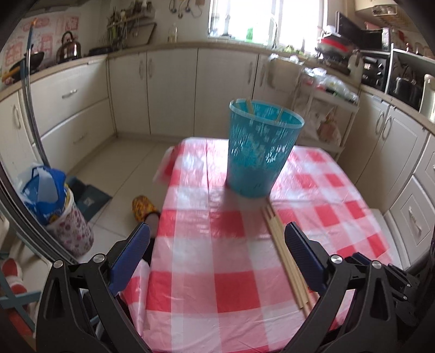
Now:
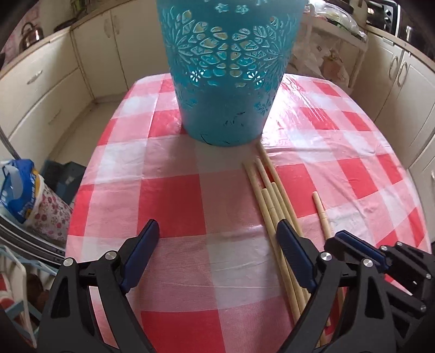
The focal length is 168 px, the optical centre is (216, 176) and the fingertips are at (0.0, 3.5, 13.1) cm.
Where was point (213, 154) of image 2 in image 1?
[246, 201]
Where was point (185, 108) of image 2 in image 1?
[233, 175]
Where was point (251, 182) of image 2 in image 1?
[265, 216]
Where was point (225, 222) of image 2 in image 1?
[254, 233]
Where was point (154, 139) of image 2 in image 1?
[211, 188]
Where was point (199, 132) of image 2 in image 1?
[240, 189]
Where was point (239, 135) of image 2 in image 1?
[259, 192]
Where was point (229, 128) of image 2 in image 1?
[255, 189]
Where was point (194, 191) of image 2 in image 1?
[238, 218]
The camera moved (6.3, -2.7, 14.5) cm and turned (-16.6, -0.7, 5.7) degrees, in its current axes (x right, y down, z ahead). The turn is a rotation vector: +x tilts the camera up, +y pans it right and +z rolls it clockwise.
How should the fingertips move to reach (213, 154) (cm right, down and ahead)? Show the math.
Same point in image 1: (246, 201)
Lens distortion: small
Without the rotation = (246, 201) rotated by (16.6, 0.7, -5.7) degrees = (248, 149)
Shift in x = 248 - 213 = 35 px
Pixels from centre = 248 - 216 = 32 px
Depth = (focal length × move right - pixels from centre × move ahead) / shift = (168 × 6.3 - 32 × 14.5) / 35 = (1058.4 - 464) / 35 = 594.4 / 35 = 17.0 cm
Right of the camera = (x - centre x) × depth / focal length = (213 - 216) × 17.0 / 168 = -0.3 cm
Down from the camera = (y - centre y) × depth / focal length = (154 - 176) × 17.0 / 168 = -2.2 cm
From the fingertips = (right, down, depth) - fingertips = (-0.3, -2.2, 17.0) - (0.0, 3.5, 13.1) = (-0.3, -5.7, 3.9) cm
Would the fingertips close on that exact spot? no
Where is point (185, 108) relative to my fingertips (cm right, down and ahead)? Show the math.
Same point in image 1: (233, 175)
Lens distortion: too large to triangulate
Depth ≈ 15.0 cm
Right of the camera ≈ -3.0 cm
Down from the camera ≈ -6.6 cm
From the fingertips = (right, down, depth) - fingertips = (-3.0, -6.6, 15.0) - (0.0, 3.5, 13.1) = (-3.0, -10.1, 1.9) cm
Would the fingertips close on that exact spot? no
